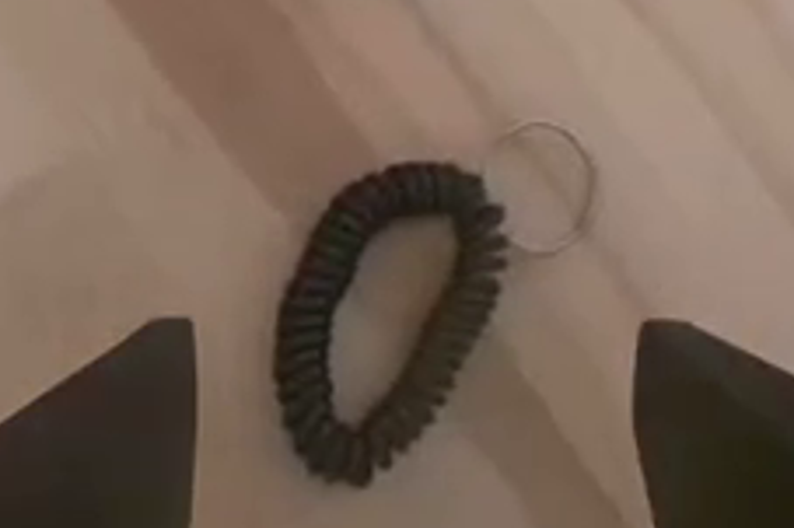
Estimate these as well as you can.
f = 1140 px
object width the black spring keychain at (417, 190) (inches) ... 1.4
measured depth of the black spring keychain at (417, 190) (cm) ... 21.2
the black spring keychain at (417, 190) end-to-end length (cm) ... 7.5
